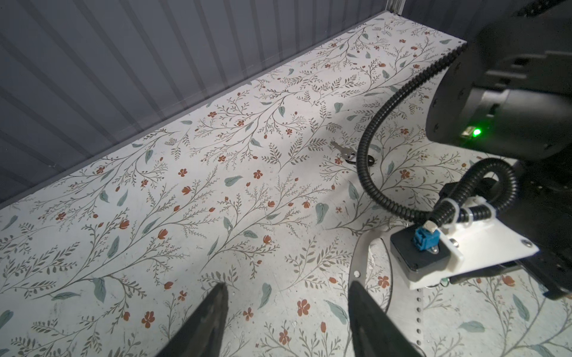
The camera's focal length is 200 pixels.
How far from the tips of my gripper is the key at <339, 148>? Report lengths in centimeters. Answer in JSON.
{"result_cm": 30}

